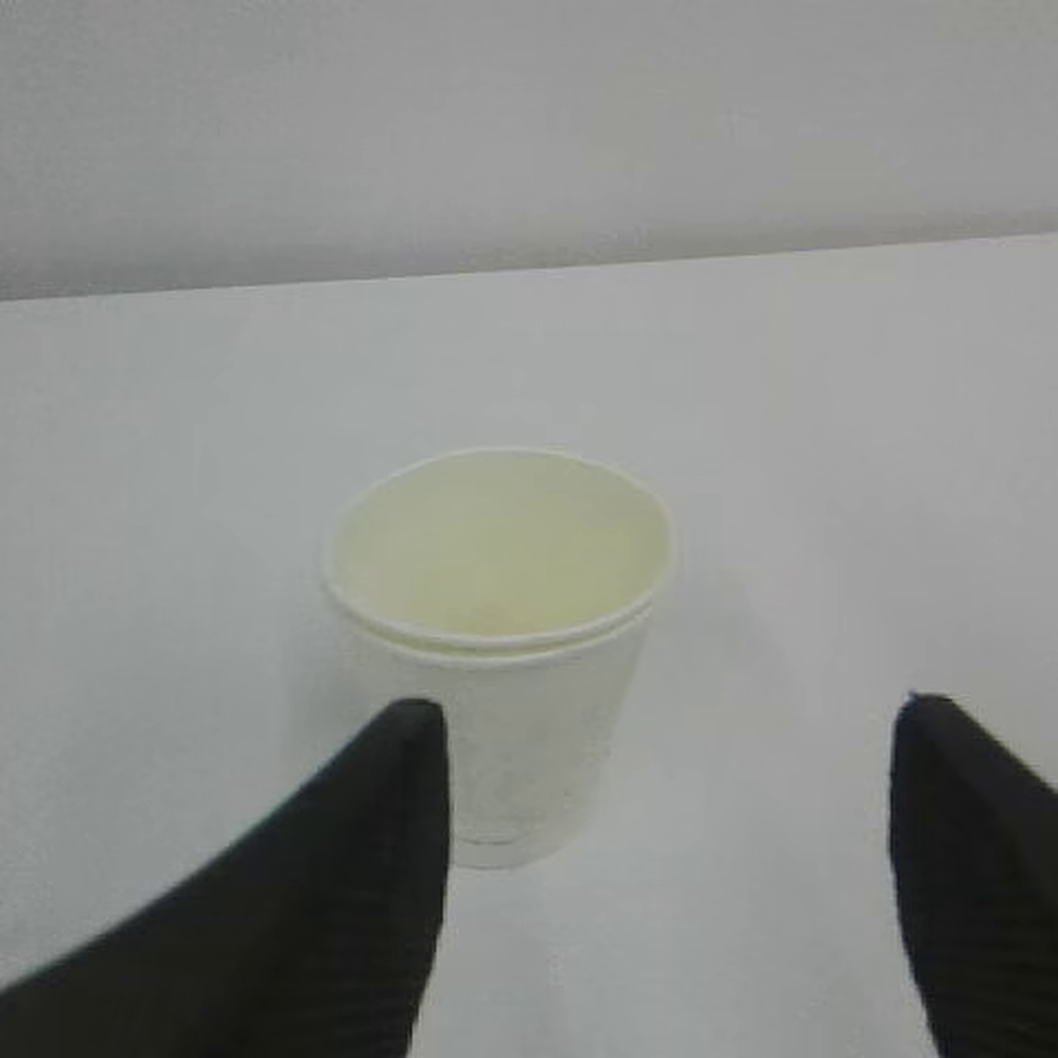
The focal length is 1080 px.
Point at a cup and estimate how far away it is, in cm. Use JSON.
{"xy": [492, 574], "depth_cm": 27.5}
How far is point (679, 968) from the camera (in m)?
0.251
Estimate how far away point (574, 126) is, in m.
0.505
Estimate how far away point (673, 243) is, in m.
0.567
